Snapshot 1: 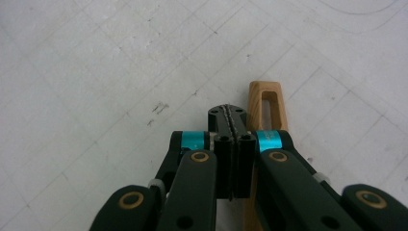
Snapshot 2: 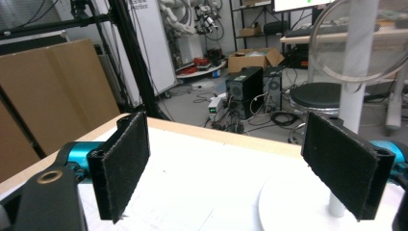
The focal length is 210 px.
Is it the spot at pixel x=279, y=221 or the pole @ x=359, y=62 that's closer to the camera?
the pole @ x=359, y=62
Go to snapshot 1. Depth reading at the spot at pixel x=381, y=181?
9.8 centimeters
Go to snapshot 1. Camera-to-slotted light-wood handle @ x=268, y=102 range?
11.3 centimeters
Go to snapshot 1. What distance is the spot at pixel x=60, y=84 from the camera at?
12.8 centimeters
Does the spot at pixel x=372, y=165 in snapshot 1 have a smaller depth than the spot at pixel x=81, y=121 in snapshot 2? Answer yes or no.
yes
